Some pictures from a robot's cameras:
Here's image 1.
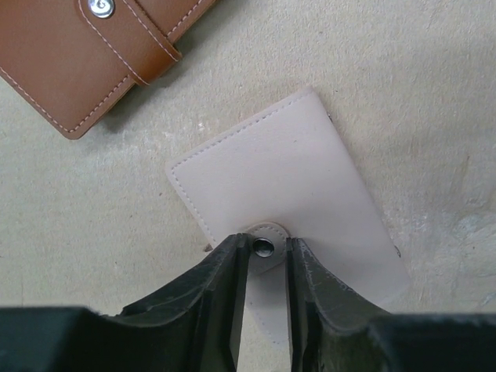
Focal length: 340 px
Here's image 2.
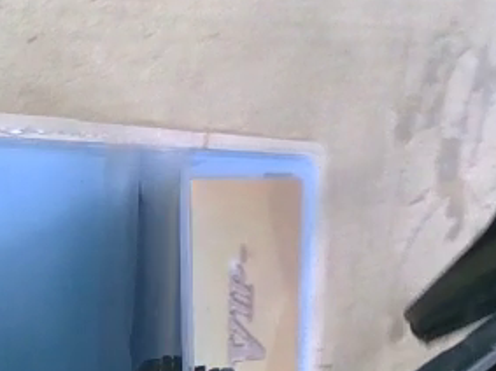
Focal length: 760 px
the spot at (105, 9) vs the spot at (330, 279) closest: The spot at (105, 9)
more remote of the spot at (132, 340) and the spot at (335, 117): The spot at (335, 117)
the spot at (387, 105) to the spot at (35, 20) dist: 15.5 cm
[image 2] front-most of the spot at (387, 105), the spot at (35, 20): The spot at (35, 20)
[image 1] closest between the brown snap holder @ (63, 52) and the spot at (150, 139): The brown snap holder @ (63, 52)
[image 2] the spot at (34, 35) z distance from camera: 15.6 cm
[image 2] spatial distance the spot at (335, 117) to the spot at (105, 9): 10.1 cm
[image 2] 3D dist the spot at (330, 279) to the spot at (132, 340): 10.5 cm
